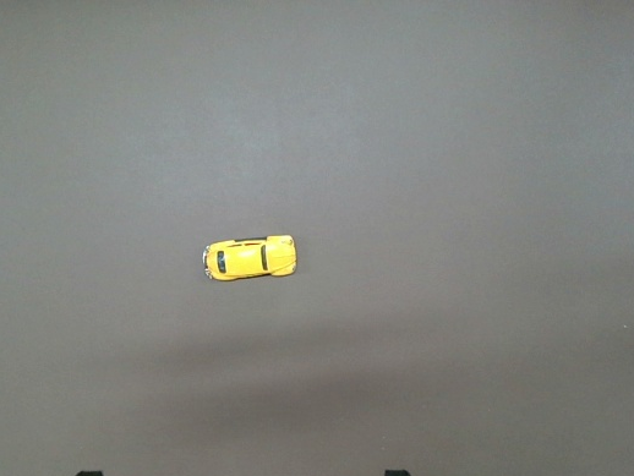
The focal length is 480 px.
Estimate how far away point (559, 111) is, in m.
0.55
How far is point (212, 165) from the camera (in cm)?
55.7
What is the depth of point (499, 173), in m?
0.56
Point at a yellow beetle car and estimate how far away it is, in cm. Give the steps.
Location: (264, 256)
Edge pixels: (203, 261), (296, 254)
Size in pixels = √((296 − 203)² + (261 − 254)²) = 93 px
Physical size ≈ 11.0 cm
Distance from the camera = focal length × physical size / size in pixels = 480 × 11.0 / 93 = 56.8 cm
